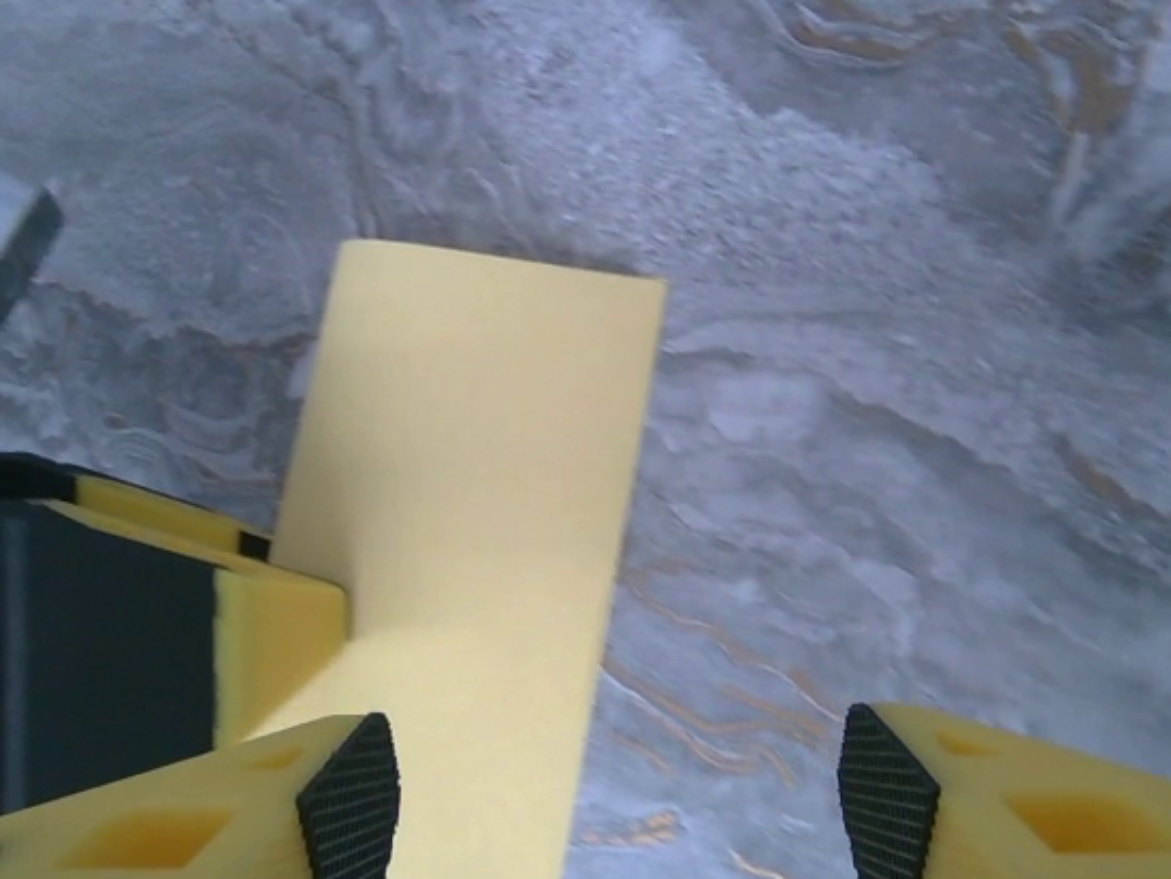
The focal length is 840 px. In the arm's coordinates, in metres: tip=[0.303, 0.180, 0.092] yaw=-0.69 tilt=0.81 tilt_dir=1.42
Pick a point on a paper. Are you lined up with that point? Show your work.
Paper: pixel (461, 476)
Where the gripper would land, going straight down: (812, 695)
Gap right in the picture ≈ -0.078 m
Gap up in the picture ≈ 0.049 m
Picture right, in the arm's axes = (cos(yaw), sin(yaw)) = (cos(-0.69), sin(-0.69)) = (0.771, -0.637)
Picture up, in the arm's axes = (-sin(yaw), cos(yaw)) = (0.637, 0.771)
Move = gap right × picture right + gap up × picture up = -0.078 × (0.771, -0.637) + 0.049 × (0.637, 0.771) = (-0.029, 0.087) m
Goal = tip + move = (0.303, 0.180) + (-0.029, 0.087) = (0.274, 0.267) m
Length of the move = √((-0.029)² + 0.087²) = 0.092 m
Lined up (within 0.02 m)? 0.092 ≥ 0.02, so no
